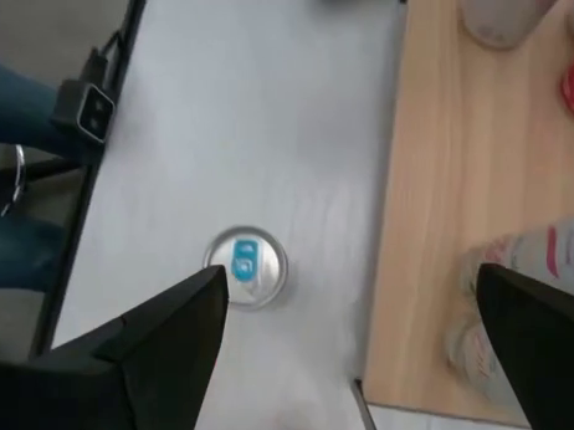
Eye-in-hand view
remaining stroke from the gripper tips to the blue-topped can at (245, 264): 12.5 cm.
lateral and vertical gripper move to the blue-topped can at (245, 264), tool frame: Left by 5.4 cm, down by 5.3 cm.
